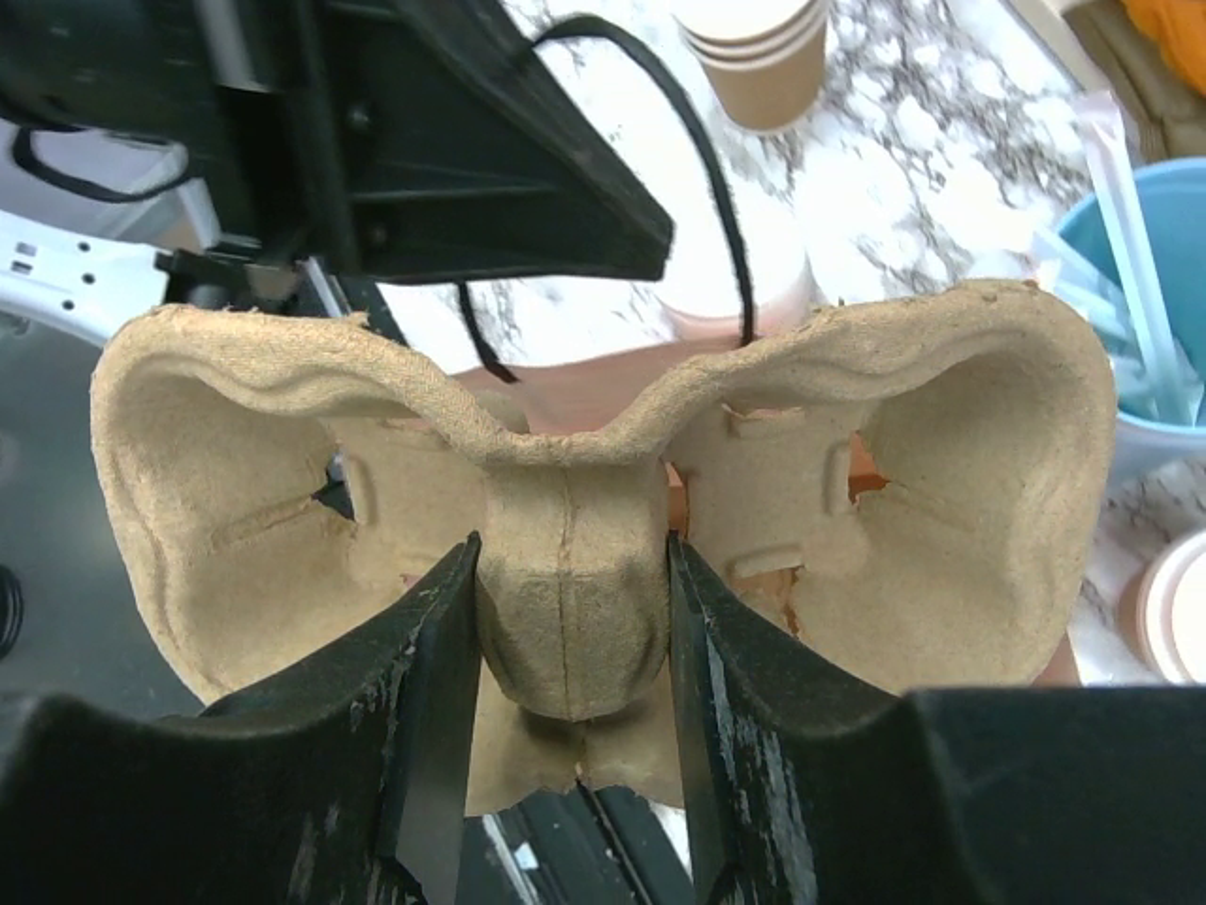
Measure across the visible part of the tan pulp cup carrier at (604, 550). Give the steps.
True size ≈ 18.5 cm
Edges: (127, 565), (1089, 535)
Size in pixels = √((1089 − 127)² + (565 − 535)²) = 962 px
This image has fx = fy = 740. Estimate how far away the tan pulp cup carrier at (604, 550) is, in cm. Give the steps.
Depth = focal length × true size / size in pixels = 740 × 18.5 / 962 = 14.2 cm
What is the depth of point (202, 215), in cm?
16.8
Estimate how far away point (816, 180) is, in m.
0.479
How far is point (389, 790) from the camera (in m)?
0.075
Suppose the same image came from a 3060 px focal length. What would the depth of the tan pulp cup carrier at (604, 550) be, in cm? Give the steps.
Depth = focal length × true size / size in pixels = 3060 × 18.5 / 962 = 58.8 cm
